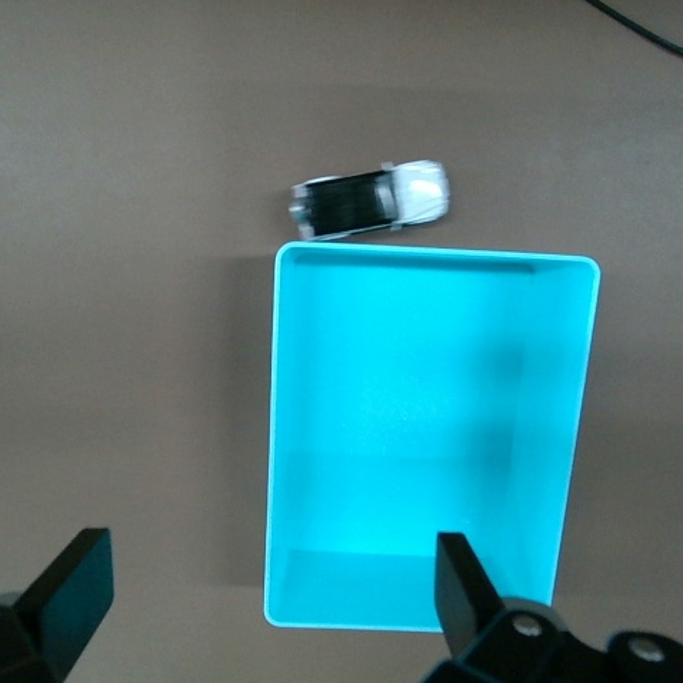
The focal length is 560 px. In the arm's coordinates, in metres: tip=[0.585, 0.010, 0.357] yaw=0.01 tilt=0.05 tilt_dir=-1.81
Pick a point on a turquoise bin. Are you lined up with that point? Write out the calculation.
Turquoise bin: at (430, 367)
Spot straight below the gripper: (304, 344)
Error right in the picture: about 0.116 m
Error up in the picture: about -0.023 m
Picture right, in the arm's axes = (cos(yaw), sin(yaw)) = (cos(0.01), sin(0.01)) = (1.000, 0.010)
Picture up, in the arm's axes = (-sin(yaw), cos(yaw)) = (-0.010, 1.000)
Move = error right * picture right + error up * picture up = 0.116 * (1.000, 0.010) + (-0.023) * (-0.010, 1.000) = (0.116, -0.022) m
Target = tip + move = (0.585, 0.010) + (0.116, -0.022) = (0.701, -0.012) m
Length of the move = sqrt(0.116^2 + (-0.022)^2) = 0.118 m
Lined up (within 0.02 m)? 0.118 >= 0.02, so no
